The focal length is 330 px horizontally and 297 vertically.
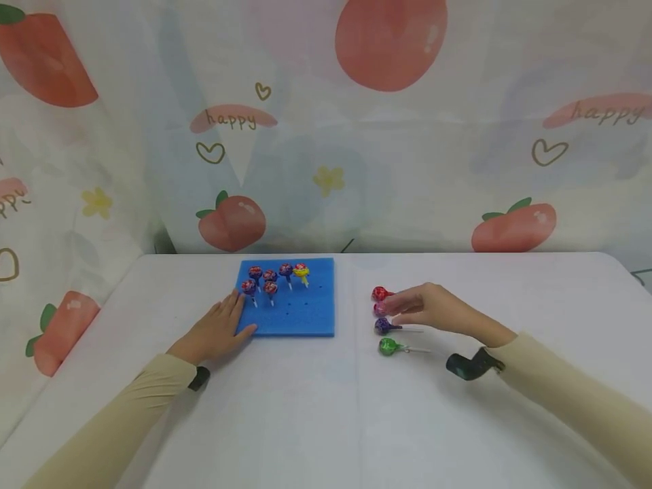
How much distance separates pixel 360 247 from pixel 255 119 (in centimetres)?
39.3

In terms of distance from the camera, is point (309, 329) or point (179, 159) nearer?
point (309, 329)

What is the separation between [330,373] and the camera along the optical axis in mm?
494

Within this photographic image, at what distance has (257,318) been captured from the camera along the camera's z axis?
0.559 meters

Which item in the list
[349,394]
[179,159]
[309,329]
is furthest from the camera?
[179,159]

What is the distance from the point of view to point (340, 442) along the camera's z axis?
423 mm

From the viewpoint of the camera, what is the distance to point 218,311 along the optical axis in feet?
1.820

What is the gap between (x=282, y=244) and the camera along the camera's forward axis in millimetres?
791

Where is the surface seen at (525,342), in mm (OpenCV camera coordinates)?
(220, 120, 374)

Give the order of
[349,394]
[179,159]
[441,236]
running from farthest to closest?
1. [441,236]
2. [179,159]
3. [349,394]

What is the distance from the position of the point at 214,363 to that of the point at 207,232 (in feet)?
1.105

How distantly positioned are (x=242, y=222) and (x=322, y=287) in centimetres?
26.6

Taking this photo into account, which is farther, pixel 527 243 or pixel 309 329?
pixel 527 243

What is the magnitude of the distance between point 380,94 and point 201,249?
0.529m

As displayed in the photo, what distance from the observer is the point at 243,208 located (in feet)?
2.397

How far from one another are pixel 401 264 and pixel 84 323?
2.004 ft

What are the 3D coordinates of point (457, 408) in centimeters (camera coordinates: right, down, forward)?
(17.6, 24.5, 44.9)

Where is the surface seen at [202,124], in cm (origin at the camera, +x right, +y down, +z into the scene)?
(-22.7, -24.6, 59.2)

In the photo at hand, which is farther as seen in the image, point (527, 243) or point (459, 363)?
point (527, 243)

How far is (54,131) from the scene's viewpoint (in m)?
0.537

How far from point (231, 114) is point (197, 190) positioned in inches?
7.31

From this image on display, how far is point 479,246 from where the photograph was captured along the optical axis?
712 millimetres

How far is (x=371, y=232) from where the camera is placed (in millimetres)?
718
